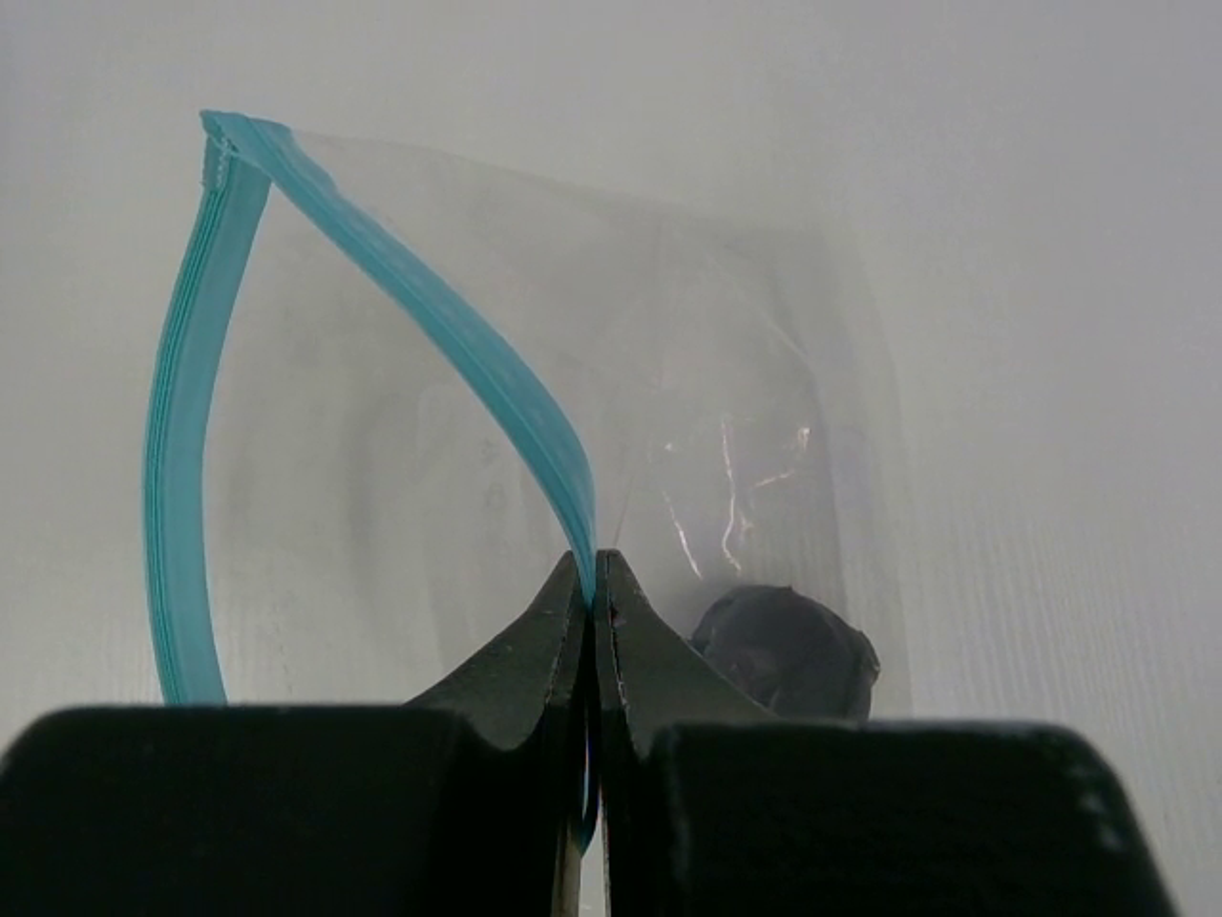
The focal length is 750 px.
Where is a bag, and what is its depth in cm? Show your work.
Location: (434, 354)
Edges: (152, 407), (893, 417)
Apparent size = sqrt((893 - 152)^2 + (417 - 407)^2) = 741 px
Real size: about 26.1 cm
Depth = focal length * real size / apparent size = 750 * 26.1 / 741 = 26.4 cm
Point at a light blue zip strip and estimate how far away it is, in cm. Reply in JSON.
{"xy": [184, 639], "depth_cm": 25.2}
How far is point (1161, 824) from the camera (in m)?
0.248
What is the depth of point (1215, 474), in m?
0.264
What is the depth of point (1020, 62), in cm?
28.5
